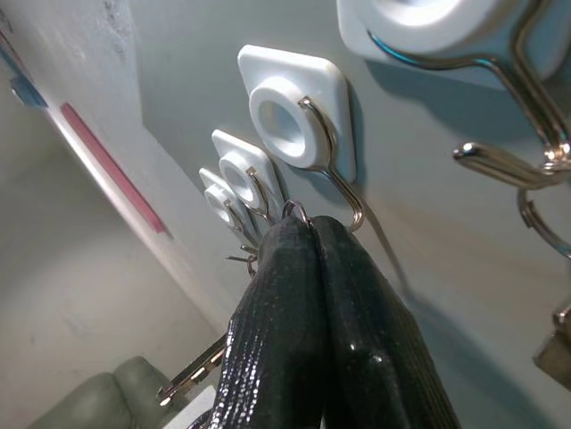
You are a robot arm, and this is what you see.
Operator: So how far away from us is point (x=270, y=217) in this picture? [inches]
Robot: About 7.2 inches.
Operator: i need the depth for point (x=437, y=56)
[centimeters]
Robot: About 6.5 centimeters.
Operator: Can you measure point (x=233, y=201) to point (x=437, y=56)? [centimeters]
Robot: About 16.5 centimeters.
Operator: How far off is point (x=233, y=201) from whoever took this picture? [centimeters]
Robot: About 21.8 centimeters.
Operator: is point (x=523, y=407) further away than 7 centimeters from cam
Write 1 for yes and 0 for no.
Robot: 1
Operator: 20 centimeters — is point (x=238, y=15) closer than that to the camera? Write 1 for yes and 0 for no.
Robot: 1
